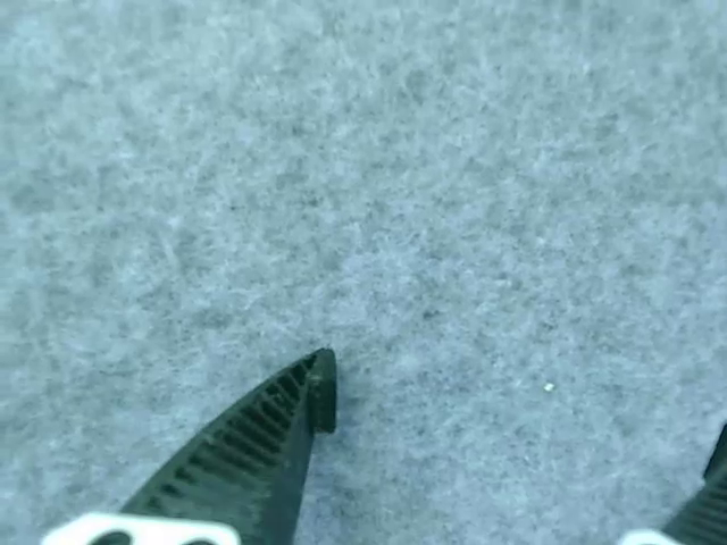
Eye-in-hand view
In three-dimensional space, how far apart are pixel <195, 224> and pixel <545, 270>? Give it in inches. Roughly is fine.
about 3 in
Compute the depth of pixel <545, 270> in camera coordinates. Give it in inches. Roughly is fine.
about 5 in
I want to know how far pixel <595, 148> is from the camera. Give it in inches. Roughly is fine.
about 5 in
